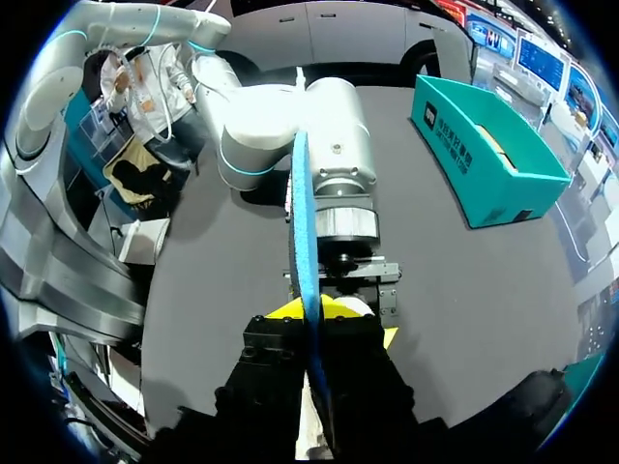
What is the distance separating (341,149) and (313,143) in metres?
0.034

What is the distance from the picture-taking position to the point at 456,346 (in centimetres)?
19.9

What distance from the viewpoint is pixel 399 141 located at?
0.438 meters

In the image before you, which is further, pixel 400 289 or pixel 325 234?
pixel 400 289

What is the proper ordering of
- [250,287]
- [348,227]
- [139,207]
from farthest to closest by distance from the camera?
[139,207]
[250,287]
[348,227]

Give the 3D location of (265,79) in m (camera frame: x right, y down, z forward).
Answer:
(-0.553, -1.630, 1.881)

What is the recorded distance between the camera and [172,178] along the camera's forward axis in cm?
136.9

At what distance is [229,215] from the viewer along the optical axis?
373 millimetres

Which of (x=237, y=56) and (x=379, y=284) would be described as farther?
(x=237, y=56)

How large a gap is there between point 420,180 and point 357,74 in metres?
2.274

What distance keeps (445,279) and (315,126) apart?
11.27 inches

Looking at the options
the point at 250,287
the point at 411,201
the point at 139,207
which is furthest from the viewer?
the point at 139,207

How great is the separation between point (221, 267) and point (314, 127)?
0.853 ft

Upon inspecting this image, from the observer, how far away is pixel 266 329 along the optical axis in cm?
7.8

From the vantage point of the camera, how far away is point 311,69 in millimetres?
1865

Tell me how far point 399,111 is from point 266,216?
0.502 m

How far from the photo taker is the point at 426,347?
0.211 meters

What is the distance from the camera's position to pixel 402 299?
0.838 feet

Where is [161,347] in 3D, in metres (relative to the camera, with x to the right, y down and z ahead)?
(-0.270, 0.221, 0.235)

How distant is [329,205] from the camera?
0.203m

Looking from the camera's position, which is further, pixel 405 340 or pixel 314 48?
pixel 314 48

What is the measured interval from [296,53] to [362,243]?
2.415 m

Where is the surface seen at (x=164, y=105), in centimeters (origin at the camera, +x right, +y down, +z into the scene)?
(-82.3, -64.6, 77.0)
